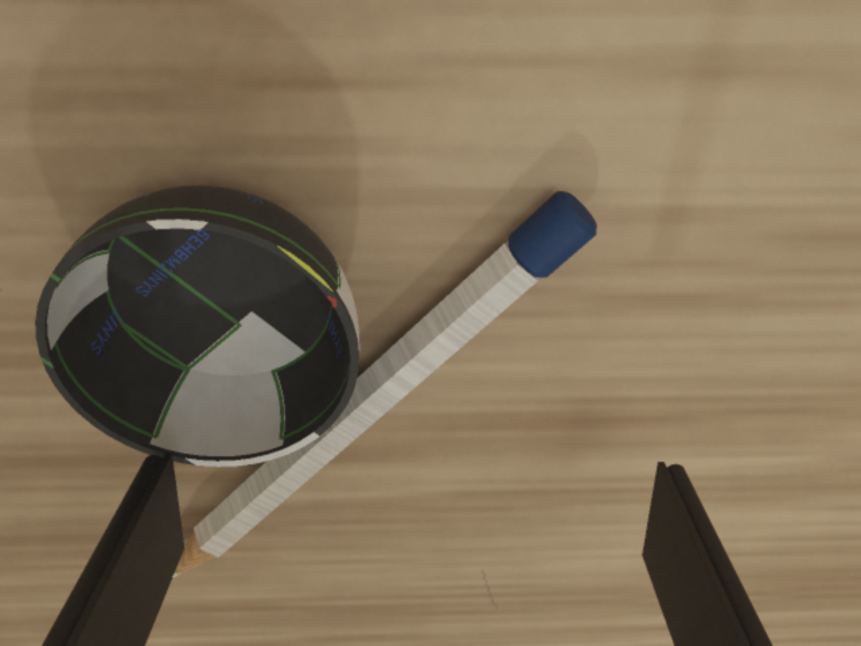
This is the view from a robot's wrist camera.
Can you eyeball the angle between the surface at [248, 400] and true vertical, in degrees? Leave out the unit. 21
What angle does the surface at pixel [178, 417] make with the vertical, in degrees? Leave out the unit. 10
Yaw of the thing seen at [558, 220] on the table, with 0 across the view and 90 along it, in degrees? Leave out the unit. 48
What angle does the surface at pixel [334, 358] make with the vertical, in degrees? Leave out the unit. 16
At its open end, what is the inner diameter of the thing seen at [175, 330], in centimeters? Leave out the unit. 4.9
